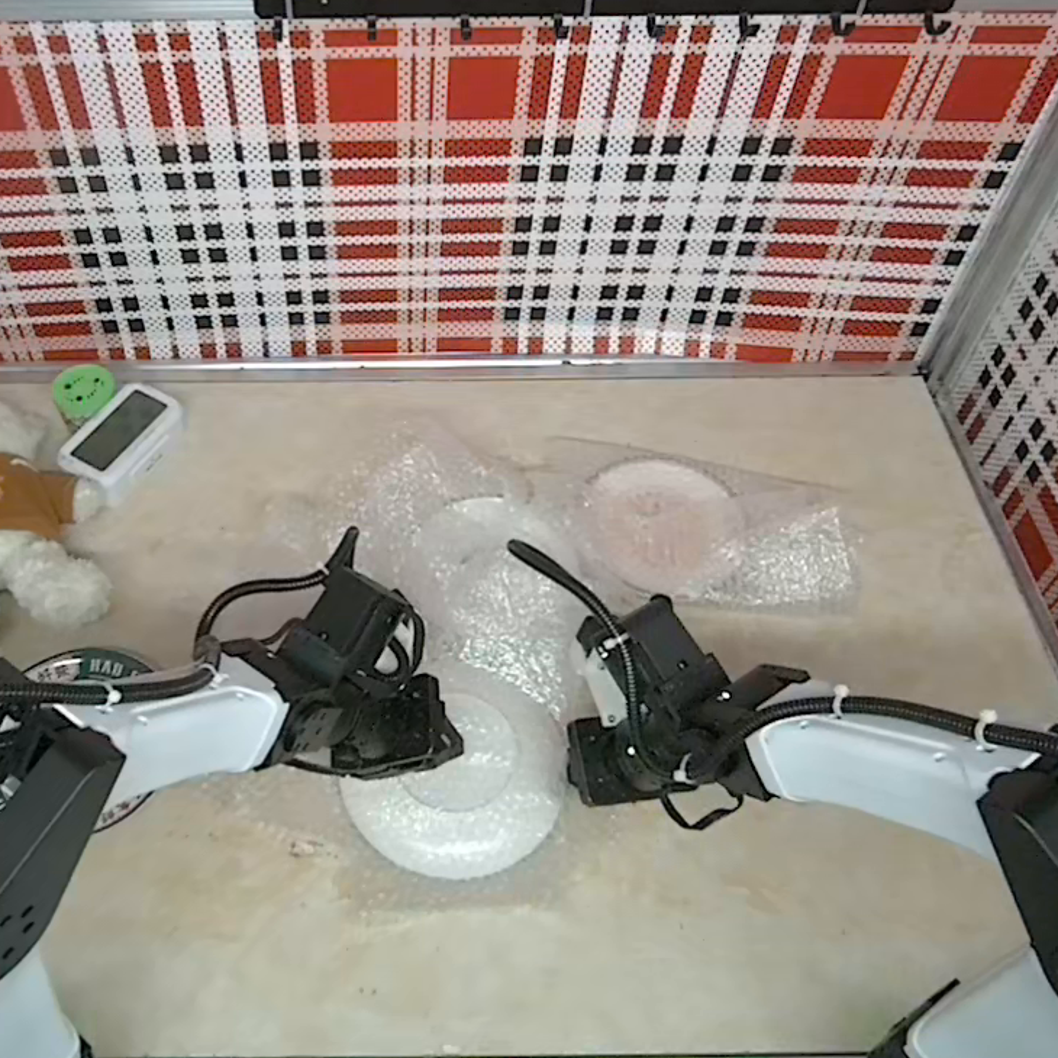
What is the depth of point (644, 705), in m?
0.731
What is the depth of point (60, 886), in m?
0.497
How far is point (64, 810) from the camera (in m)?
0.474
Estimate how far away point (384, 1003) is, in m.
0.812
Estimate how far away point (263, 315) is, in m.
1.249
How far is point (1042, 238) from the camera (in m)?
1.083
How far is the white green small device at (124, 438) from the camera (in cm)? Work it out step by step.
True size ≈ 13.2 cm
Edge pixels: (80, 481), (167, 394)
Apparent size = √((167 − 80)² + (481 − 394)²) = 123 px
Focal length ≈ 1060 px
Distance = focal length × true size / apparent size = 1060 × 13.2 / 123 = 113.8 cm
